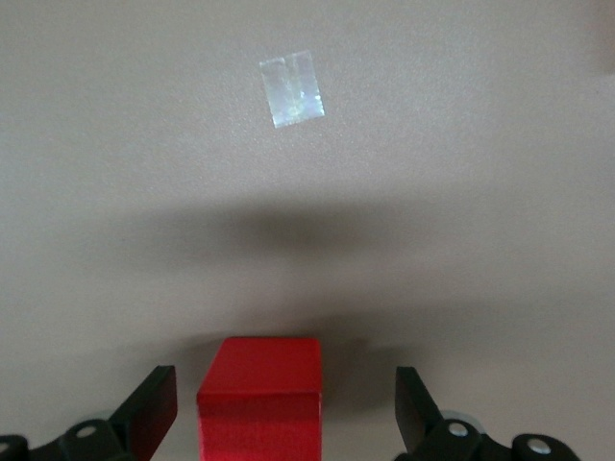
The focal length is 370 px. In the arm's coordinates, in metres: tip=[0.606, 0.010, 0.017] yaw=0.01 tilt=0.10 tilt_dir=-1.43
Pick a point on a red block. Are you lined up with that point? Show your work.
Red block: pixel (259, 399)
Where the gripper would land: (287, 375)
Offset right in the image ≈ -0.009 m
Offset up in the image ≈ 0.003 m
Image right, in the arm's axes = (cos(yaw), sin(yaw)) = (cos(0.01), sin(0.01)) = (1.000, 0.010)
Image up, in the arm's axes = (-sin(yaw), cos(yaw)) = (-0.010, 1.000)
Move = offset right × image right + offset up × image up = -0.009 × (1.000, 0.010) + 0.003 × (-0.010, 1.000) = (-0.009, 0.003) m
Target = tip + move = (0.606, 0.010) + (-0.009, 0.003) = (0.597, 0.013) m
Distance to move = √((-0.009)² + 0.003²) = 0.009 m
Lined up (within 0.02 m)? 0.009 < 0.02, so yes
